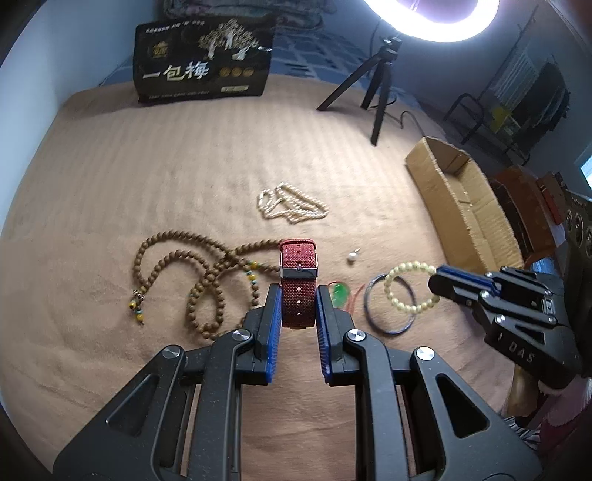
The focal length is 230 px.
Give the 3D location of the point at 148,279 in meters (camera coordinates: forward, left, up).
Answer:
(0.173, 0.136, -0.042)

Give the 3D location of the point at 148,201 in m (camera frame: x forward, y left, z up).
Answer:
(0.213, 0.165, 0.035)

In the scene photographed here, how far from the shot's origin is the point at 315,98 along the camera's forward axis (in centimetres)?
40.2

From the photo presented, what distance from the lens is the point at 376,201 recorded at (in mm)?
294

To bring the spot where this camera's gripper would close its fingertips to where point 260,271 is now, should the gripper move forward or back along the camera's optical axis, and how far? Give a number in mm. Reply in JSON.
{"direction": "forward", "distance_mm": 80}

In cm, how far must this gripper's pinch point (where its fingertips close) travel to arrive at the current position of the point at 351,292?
11.0

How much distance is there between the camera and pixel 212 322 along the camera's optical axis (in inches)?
6.98

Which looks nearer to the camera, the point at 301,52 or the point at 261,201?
the point at 261,201

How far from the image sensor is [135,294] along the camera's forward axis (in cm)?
16.2

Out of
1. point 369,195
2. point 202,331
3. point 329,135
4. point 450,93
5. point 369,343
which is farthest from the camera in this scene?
point 450,93

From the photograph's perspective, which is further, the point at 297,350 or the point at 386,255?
the point at 386,255

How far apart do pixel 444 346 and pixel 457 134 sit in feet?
6.503

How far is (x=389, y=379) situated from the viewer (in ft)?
0.172

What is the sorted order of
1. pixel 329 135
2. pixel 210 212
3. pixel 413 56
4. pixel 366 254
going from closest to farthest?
pixel 210 212 → pixel 366 254 → pixel 329 135 → pixel 413 56

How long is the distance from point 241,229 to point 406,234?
8.20 inches

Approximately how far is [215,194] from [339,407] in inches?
10.00

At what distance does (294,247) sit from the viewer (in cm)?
12.0

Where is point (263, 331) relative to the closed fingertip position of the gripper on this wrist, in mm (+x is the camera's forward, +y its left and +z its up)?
(-53, 12, -1)

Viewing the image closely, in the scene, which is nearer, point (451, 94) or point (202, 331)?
point (202, 331)

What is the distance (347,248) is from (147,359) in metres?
0.231

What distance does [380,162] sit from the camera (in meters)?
0.344

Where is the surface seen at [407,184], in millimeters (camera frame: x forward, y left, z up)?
(335, -182, 81)

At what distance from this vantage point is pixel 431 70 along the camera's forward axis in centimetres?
129.4

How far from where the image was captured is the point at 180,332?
0.541 ft

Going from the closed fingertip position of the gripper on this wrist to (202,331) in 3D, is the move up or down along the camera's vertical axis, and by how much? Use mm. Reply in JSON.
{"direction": "down", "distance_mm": 47}

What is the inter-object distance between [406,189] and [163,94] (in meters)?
0.434

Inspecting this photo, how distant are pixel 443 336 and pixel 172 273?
316 mm
